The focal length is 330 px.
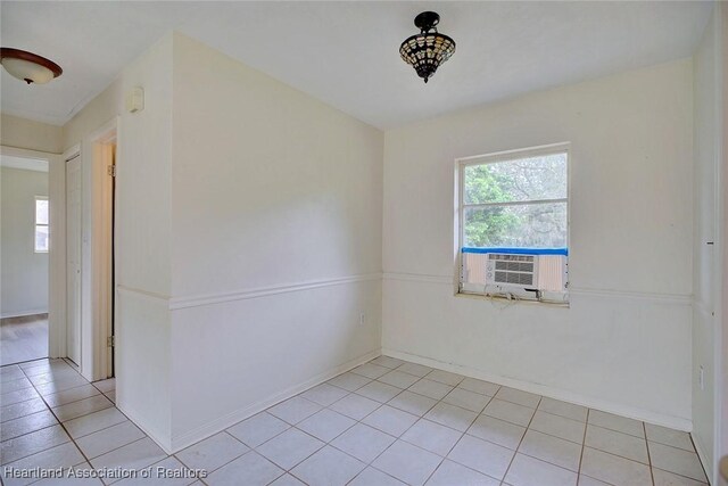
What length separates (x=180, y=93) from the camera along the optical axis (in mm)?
2023

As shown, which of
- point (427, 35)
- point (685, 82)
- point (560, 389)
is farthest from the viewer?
point (560, 389)

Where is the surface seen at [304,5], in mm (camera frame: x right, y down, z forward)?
(-314, -1249, 1751)

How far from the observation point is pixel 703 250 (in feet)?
6.42

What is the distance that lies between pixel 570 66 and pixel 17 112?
484cm

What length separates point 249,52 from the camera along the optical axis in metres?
2.22

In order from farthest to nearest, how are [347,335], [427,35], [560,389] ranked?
[347,335] > [560,389] > [427,35]

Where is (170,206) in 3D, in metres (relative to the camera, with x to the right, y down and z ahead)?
(-1.16, -0.22, 1.99)

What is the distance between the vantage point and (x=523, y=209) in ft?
9.65

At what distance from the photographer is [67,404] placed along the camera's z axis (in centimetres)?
252

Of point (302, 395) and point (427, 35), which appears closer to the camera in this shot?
point (427, 35)

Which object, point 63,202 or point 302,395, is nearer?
point 302,395

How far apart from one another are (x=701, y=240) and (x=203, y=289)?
10.1 feet

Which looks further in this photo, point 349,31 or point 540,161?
point 540,161

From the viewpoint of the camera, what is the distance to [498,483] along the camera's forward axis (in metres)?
1.76

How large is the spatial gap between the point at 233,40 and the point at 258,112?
488 millimetres

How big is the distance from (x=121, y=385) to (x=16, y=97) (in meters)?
2.64

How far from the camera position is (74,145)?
3.23 m

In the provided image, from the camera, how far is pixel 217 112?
2.22 metres

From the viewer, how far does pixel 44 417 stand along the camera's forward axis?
7.66 feet

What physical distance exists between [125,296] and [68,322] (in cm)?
180

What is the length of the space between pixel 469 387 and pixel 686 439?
139 centimetres

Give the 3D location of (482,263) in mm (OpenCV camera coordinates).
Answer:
(1132, 195, 3174)
